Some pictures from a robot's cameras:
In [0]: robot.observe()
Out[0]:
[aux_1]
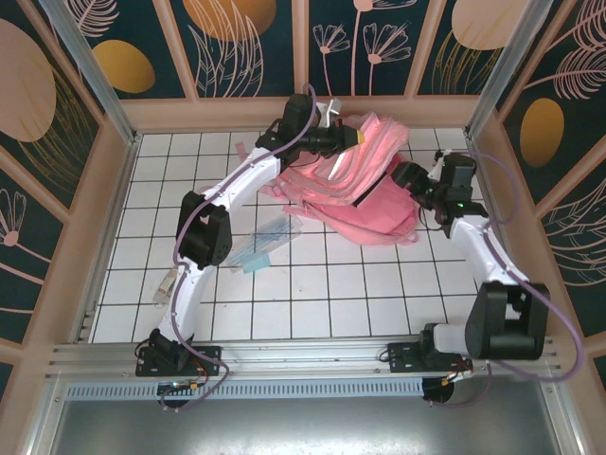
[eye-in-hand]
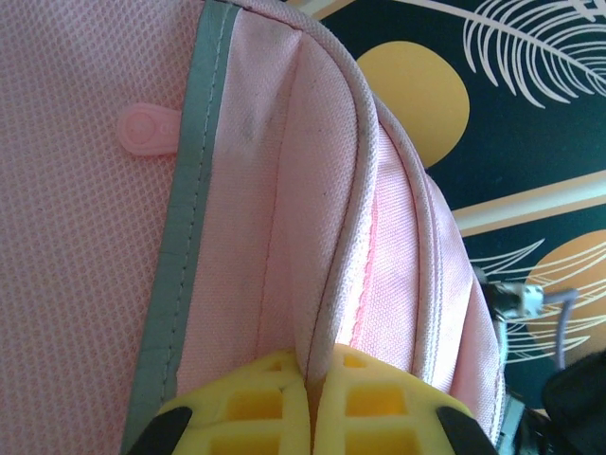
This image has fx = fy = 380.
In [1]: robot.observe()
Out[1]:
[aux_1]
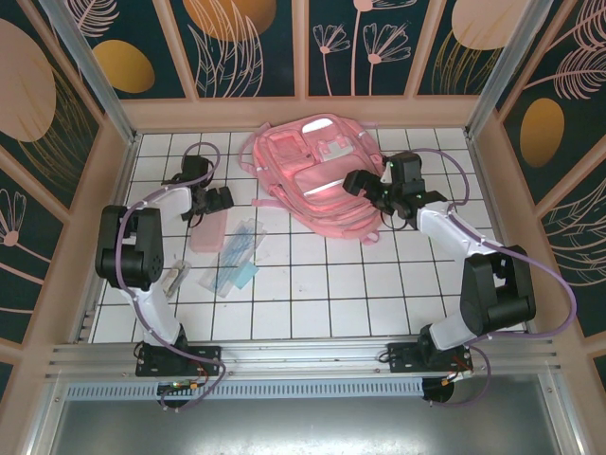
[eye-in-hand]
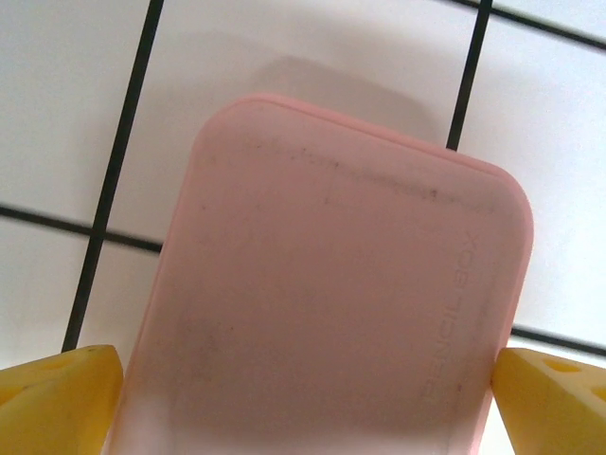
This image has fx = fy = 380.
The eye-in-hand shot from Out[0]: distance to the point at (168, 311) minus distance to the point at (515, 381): -49 cm
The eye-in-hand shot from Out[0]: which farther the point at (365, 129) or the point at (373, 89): The point at (373, 89)
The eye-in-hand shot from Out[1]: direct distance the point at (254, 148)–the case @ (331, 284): 4 cm
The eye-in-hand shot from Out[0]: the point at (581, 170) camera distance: 46 cm
